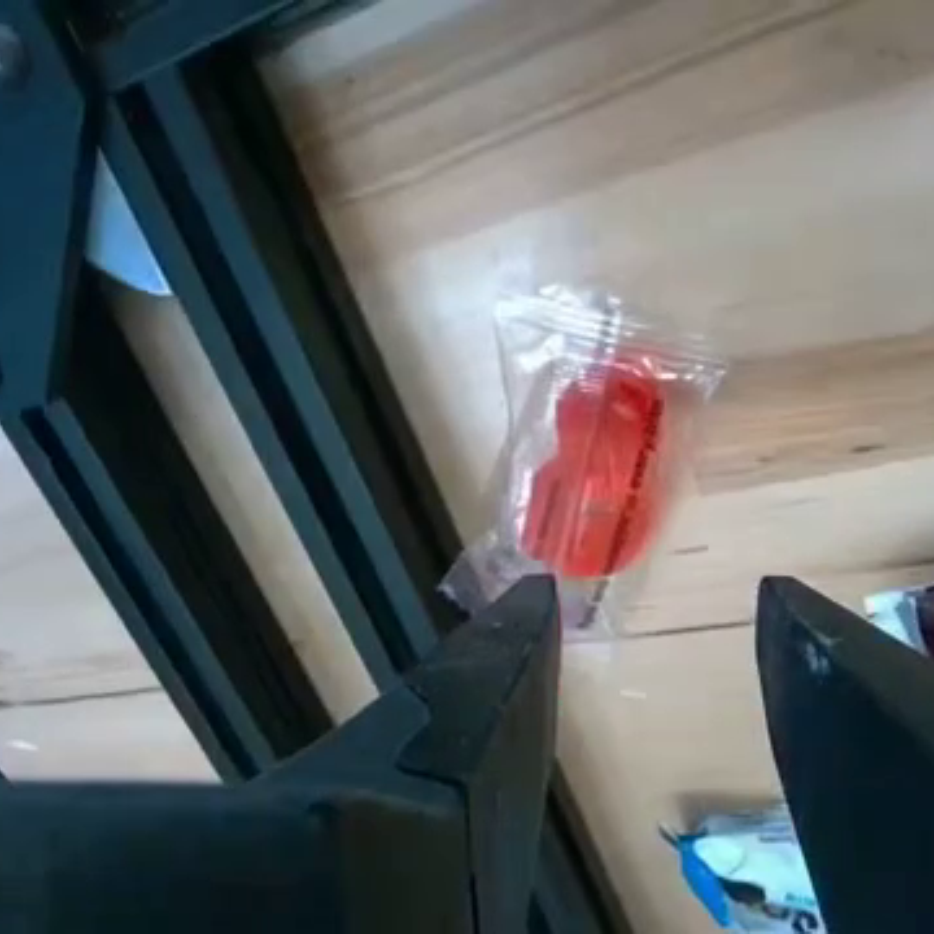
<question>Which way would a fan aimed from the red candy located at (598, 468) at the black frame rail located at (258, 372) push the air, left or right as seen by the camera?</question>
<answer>left</answer>
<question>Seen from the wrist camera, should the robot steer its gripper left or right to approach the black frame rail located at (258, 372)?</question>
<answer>left</answer>
